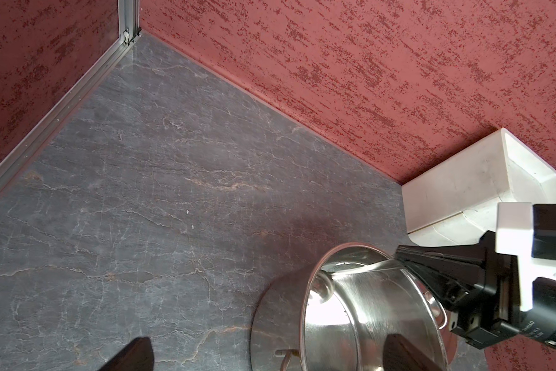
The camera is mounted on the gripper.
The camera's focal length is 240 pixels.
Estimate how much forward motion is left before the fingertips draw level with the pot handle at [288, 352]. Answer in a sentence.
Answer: Measured along the approach axis, the fingertips are short of the pot handle at [288, 352] by 11.7 centimetres.
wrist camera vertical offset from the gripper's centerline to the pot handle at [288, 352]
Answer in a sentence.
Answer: To bring the jaws onto the pot handle at [288, 352] vertically in the wrist view, the gripper should travel 17.5 centimetres down.
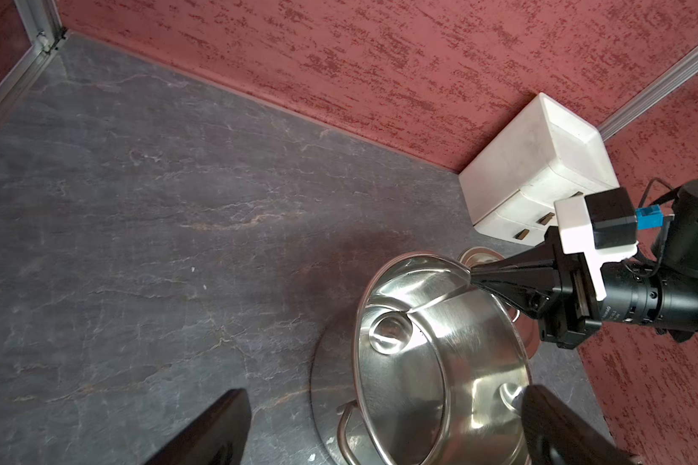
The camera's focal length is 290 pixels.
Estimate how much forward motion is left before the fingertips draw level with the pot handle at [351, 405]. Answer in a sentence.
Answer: Measured along the approach axis, the fingertips are short of the pot handle at [351, 405] by 11.2 centimetres.
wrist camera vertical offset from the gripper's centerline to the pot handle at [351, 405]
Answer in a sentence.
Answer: To bring the jaws onto the pot handle at [351, 405] vertically in the wrist view, the gripper should travel 16.5 centimetres down.
